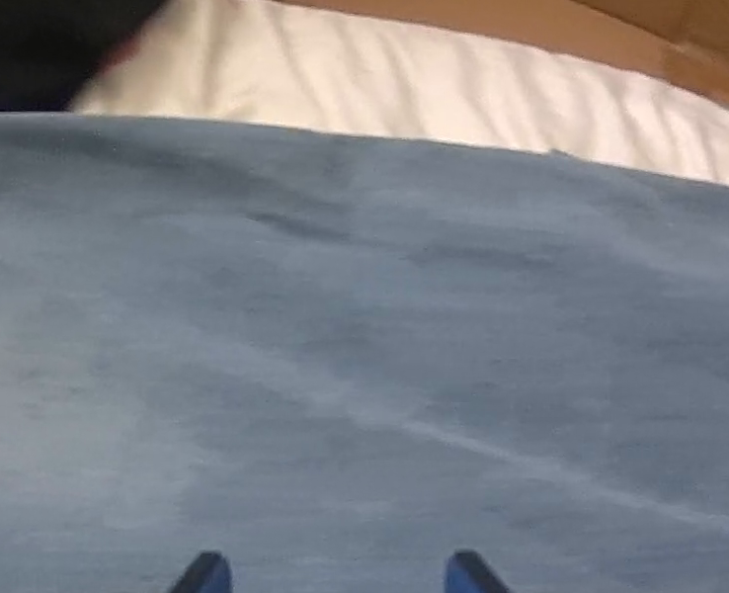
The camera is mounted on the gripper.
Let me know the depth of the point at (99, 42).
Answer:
around 322 mm
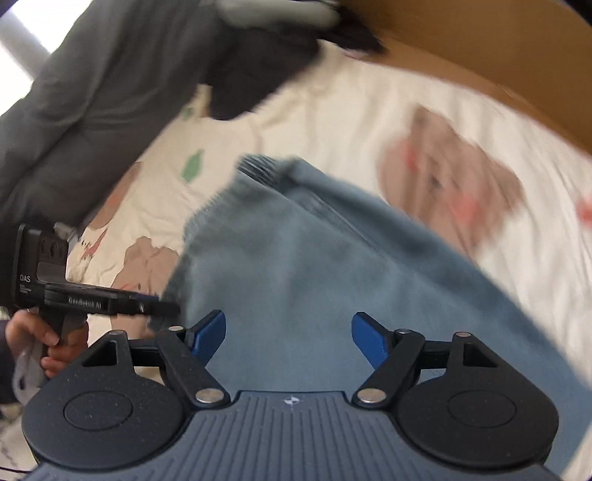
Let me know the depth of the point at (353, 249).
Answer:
around 253 mm
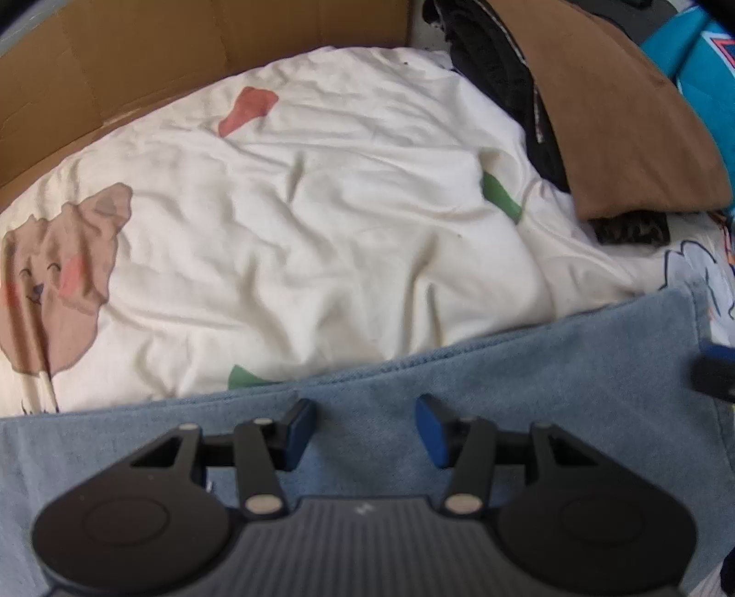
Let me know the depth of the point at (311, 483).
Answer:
around 135 mm
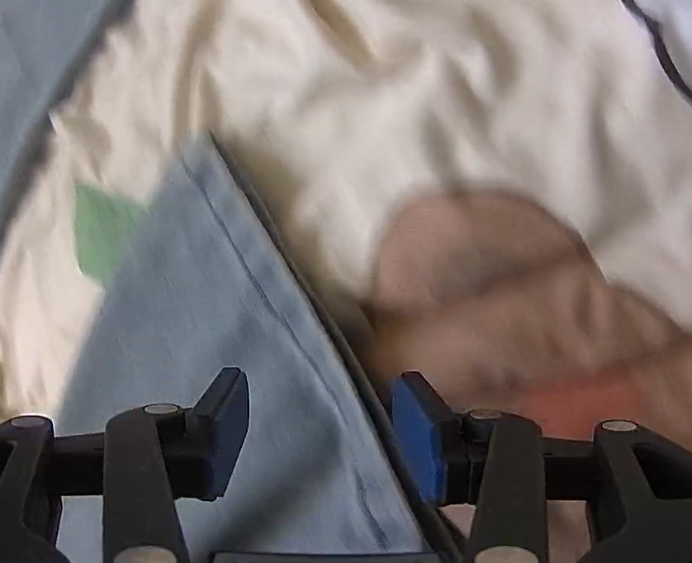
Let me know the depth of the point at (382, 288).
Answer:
around 209 mm
